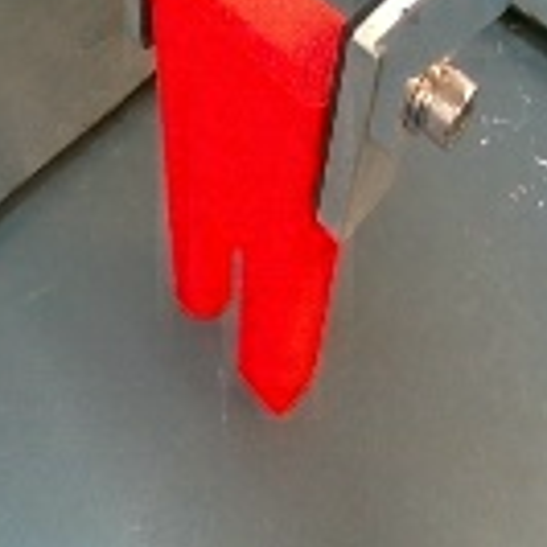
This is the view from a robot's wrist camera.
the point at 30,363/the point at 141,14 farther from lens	point at 30,363
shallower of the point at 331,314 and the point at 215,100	point at 215,100
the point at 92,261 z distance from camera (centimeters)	22.2
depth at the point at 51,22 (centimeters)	22.7
